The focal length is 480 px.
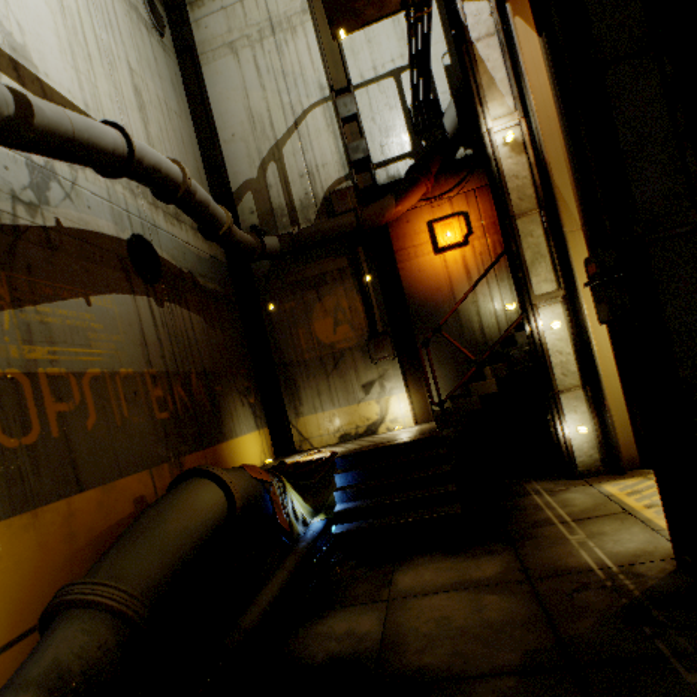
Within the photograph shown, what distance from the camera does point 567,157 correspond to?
8.24 m

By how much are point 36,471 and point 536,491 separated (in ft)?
23.4

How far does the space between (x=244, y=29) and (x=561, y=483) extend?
1229cm

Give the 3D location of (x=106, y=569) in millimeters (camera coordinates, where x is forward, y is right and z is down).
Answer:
(3857, -2087, 1908)

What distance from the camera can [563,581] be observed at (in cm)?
467

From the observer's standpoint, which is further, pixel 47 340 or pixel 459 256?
pixel 459 256

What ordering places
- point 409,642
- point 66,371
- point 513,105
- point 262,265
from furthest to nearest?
point 262,265, point 513,105, point 66,371, point 409,642

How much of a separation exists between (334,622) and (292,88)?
1148 cm

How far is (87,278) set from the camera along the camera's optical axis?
6.32 m

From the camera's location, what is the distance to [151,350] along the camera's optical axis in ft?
24.1

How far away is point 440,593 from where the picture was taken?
16.3 feet

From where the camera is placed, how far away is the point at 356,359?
1132 cm

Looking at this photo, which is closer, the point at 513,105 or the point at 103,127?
the point at 103,127

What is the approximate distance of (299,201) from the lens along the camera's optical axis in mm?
11727

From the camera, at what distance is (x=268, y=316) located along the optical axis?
1172 cm

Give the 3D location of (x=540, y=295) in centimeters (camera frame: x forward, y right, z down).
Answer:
(821, 315, -83)

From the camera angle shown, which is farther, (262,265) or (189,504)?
(262,265)

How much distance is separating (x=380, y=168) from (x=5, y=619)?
10.6m

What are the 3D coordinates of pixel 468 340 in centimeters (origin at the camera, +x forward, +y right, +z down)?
(1093, 267, -13)

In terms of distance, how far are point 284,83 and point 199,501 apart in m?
10.4

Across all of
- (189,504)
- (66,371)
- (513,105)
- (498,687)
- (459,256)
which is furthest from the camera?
(459,256)

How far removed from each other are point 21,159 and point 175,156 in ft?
16.4

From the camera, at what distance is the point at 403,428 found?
35.9 ft
